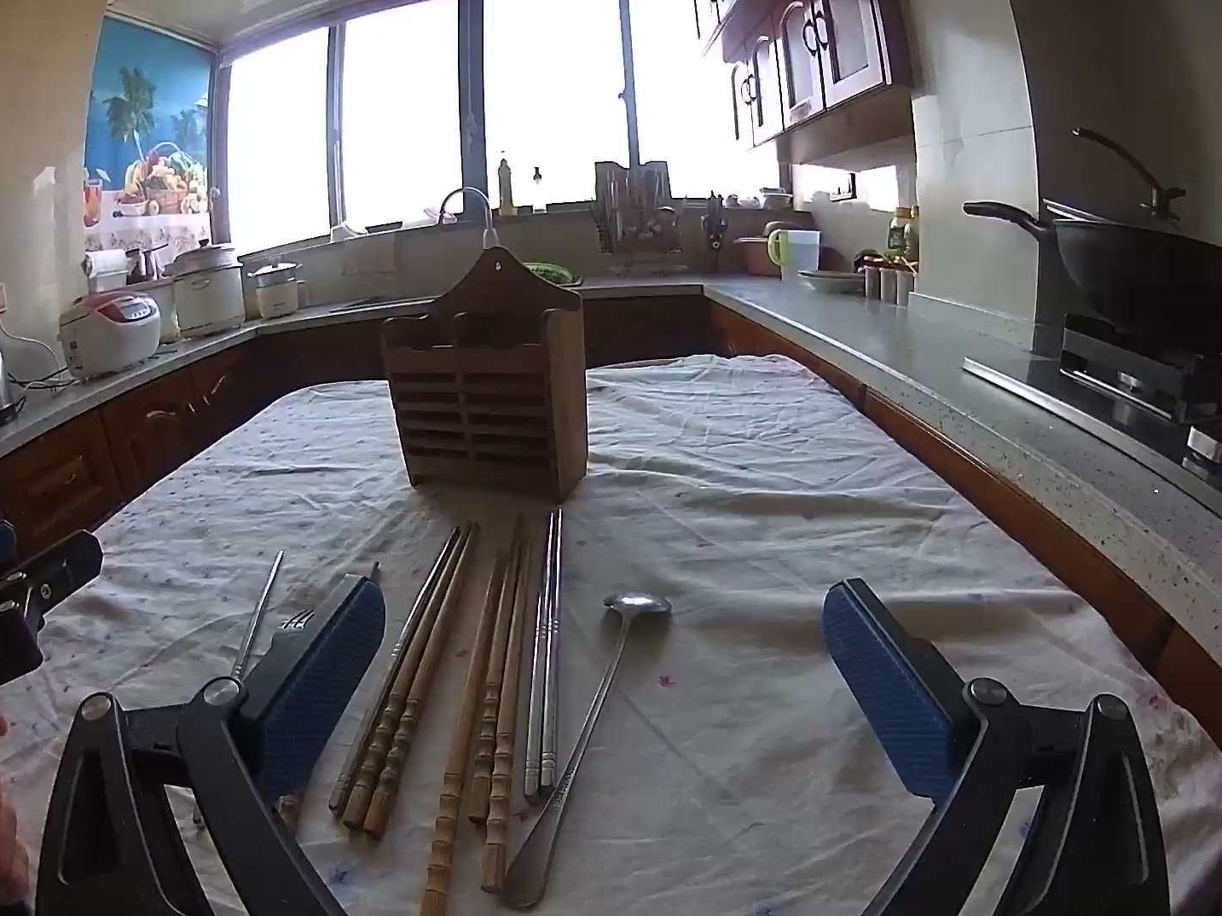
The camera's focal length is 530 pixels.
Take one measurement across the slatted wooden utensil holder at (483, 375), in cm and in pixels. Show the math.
Actual size ≈ 17.5 cm
Edge pixels: (480, 256), (487, 485)
Apparent size = √((487 - 480)² + (485 - 256)²) = 229 px
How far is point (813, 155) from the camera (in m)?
1.557
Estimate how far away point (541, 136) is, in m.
1.816
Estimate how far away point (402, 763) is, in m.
0.158
